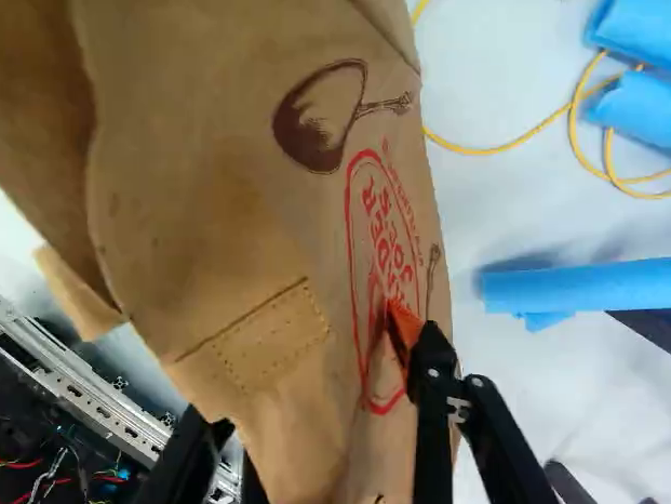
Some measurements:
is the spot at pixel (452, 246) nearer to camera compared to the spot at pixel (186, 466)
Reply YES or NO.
NO

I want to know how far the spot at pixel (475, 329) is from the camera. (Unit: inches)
about 15.4 inches

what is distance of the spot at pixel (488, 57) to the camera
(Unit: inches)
about 11.1 inches

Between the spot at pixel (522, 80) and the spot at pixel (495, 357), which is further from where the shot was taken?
the spot at pixel (495, 357)

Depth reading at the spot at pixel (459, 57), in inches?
about 11.1 inches

